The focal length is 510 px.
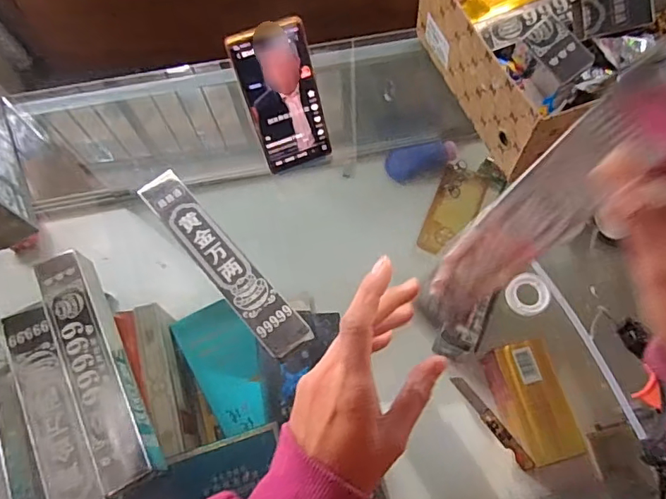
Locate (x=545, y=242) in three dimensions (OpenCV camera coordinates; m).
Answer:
(0.127, -0.004, 0.296)

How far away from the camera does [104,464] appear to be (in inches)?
17.15

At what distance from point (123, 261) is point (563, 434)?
657 mm

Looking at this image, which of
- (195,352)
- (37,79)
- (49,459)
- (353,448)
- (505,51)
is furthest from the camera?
(37,79)

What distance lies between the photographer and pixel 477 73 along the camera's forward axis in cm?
51.5

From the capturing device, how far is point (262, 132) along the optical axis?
0.526m

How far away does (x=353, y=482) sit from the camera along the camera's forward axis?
29.2 centimetres

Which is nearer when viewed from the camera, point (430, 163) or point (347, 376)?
point (347, 376)

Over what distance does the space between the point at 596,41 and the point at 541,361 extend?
37.3 cm

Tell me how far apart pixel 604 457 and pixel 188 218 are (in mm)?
590

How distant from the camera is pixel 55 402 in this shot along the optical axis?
45.9 cm

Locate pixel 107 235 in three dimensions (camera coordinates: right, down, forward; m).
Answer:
(-0.345, -0.022, 0.792)

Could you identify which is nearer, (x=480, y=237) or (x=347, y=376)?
(x=347, y=376)

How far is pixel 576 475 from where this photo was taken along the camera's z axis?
63.7 centimetres

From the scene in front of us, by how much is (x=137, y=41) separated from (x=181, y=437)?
1.350m

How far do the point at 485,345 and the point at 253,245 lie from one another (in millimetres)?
404

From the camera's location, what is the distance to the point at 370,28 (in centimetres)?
145.5

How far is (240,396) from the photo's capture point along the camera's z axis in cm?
66.1

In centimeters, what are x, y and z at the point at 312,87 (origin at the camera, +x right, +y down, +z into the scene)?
(-2.0, -16.3, 51.0)

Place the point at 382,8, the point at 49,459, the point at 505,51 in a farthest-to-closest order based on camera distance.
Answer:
the point at 382,8
the point at 505,51
the point at 49,459

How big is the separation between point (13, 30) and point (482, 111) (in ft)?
4.741

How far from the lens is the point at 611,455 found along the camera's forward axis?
2.081 feet

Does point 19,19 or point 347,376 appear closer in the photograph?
point 347,376
